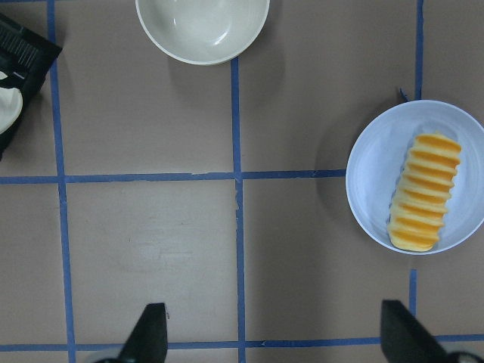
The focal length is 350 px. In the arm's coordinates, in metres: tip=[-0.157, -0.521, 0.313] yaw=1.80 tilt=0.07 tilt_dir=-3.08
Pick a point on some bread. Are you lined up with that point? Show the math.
Bread: pixel (417, 209)
Where the gripper would land: (252, 215)
Offset right in the picture ≈ 0.205 m
Offset up in the picture ≈ 0.010 m
Picture right, in the arm's axes = (cos(yaw), sin(yaw)) = (cos(1.80), sin(1.80)) = (-0.227, 0.974)
Picture up, in the arm's axes = (-sin(yaw), cos(yaw)) = (-0.974, -0.227)
Move = offset right × picture right + offset up × picture up = 0.205 × (-0.227, 0.974) + 0.010 × (-0.974, -0.227) = (-0.056, 0.197) m
New position = tip + move = (-0.157, -0.521) + (-0.056, 0.197) = (-0.213, -0.324) m
Length of the move = √((-0.056)² + 0.197²) = 0.205 m
Lined up (within 0.02 m)? 0.205 ≥ 0.02, so no
